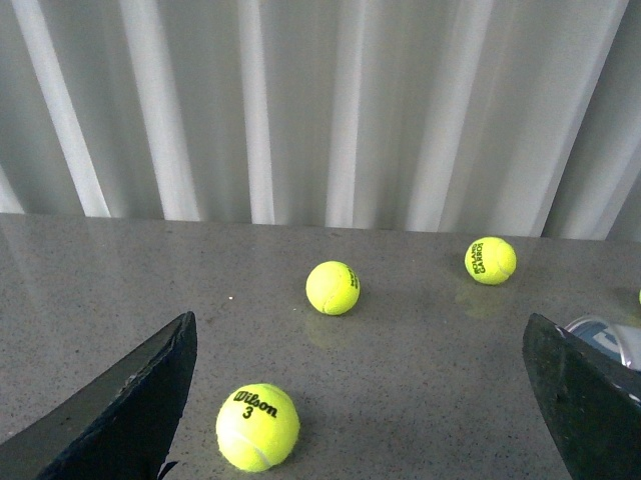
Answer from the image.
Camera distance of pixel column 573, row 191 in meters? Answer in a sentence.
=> Measured from the camera, pixel column 573, row 191 is 0.690 meters away.
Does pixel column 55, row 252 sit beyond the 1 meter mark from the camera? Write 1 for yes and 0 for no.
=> 0
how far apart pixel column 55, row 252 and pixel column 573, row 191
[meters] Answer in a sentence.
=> The distance separating pixel column 55, row 252 and pixel column 573, row 191 is roughly 0.856 meters.
